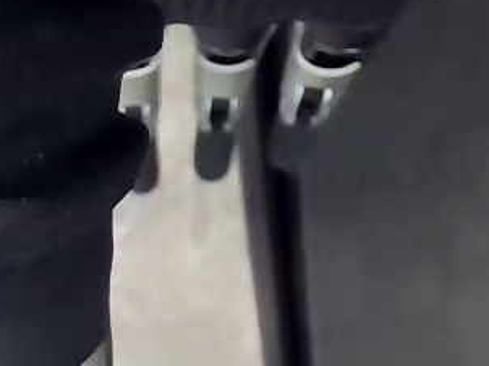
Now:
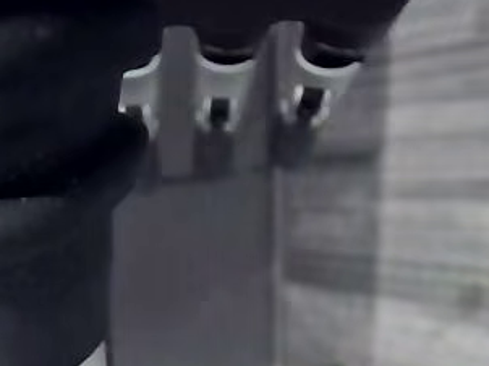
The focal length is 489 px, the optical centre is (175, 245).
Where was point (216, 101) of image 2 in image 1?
on the gripper
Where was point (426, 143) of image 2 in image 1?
out of view
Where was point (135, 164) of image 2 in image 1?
on the gripper
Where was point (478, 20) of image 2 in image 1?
out of view
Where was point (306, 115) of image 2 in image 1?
on the gripper
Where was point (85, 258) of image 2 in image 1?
on the gripper
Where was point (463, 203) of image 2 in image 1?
out of view
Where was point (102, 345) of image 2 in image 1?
on the gripper
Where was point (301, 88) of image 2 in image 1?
on the gripper
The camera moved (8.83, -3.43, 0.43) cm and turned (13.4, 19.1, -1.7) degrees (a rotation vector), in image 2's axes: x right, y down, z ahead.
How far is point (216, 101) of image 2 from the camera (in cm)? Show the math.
Match in image 1: it moves with the camera, so can't triangulate
Estimated depth ≈ 16.4 cm
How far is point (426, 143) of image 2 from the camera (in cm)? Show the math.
Match in image 1: out of view, so can't triangulate
Estimated depth ≈ 59.5 cm
